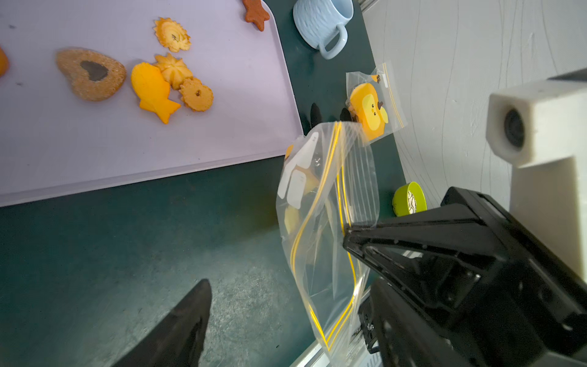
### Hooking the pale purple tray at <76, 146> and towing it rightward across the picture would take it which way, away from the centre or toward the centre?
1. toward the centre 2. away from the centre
1. toward the centre

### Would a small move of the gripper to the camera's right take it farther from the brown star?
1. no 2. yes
2. yes

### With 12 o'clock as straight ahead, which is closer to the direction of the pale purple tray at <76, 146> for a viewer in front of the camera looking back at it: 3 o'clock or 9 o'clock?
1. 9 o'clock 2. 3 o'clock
2. 3 o'clock

